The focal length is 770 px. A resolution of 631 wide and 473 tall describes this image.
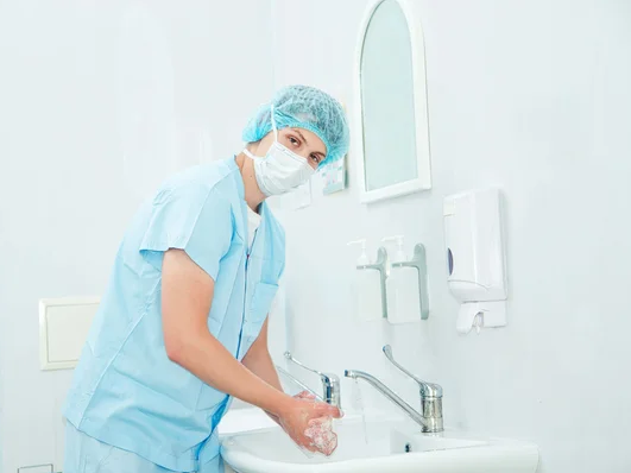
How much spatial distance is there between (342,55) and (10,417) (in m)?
1.43

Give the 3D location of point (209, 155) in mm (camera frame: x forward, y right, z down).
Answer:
(2544, -349, -269)

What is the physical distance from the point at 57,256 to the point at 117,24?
30.0 inches

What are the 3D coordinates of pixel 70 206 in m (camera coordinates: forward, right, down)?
(2.36, -0.75, -0.09)

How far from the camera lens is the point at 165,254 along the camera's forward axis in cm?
141

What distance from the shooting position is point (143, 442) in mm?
1475

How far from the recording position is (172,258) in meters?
1.39

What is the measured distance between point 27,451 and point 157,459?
3.22ft

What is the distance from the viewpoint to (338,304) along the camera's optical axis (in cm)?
215

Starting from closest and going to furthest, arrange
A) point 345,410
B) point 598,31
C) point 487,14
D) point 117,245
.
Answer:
point 598,31, point 487,14, point 345,410, point 117,245

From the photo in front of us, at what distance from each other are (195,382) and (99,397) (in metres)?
0.19

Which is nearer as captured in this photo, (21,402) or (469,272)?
(469,272)

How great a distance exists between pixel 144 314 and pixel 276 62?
141 cm

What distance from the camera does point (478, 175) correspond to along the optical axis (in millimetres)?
1518

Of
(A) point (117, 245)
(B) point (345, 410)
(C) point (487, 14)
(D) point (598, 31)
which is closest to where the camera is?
(D) point (598, 31)

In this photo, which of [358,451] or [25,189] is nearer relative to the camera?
[358,451]

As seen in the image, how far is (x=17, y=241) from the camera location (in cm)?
229

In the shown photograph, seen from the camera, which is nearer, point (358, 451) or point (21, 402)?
point (358, 451)

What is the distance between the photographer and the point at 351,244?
6.50 ft

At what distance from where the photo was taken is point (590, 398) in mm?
1247

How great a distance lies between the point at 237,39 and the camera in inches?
103

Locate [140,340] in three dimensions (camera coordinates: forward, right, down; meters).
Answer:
(1.49, -0.34, 0.20)

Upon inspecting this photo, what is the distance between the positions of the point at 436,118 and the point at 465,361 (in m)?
0.52
